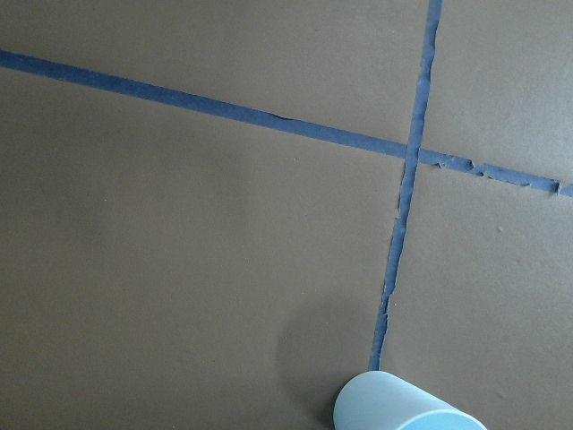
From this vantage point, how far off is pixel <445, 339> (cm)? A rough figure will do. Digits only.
30
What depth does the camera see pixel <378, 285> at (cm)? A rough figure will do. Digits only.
29
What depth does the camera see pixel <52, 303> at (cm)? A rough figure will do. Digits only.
25
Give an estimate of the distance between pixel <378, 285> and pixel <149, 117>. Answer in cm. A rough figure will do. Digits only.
19
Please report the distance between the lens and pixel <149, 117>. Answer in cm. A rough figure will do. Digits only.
26
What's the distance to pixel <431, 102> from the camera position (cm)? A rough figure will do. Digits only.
29
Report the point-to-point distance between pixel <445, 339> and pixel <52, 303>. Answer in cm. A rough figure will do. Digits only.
26
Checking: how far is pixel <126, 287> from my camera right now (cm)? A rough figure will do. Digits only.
26
